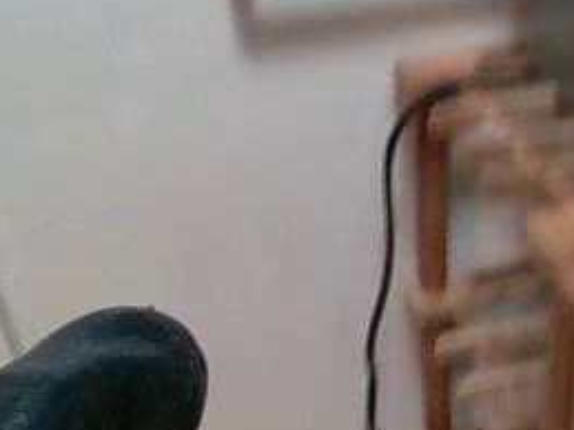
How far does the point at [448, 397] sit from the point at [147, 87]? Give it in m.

0.342 m

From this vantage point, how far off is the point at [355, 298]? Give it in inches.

25.6 in

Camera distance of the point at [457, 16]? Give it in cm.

55.1 cm

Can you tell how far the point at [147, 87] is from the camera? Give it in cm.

54.8 cm

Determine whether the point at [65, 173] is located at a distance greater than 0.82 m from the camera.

Nope

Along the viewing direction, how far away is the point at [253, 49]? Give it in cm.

54.3 cm

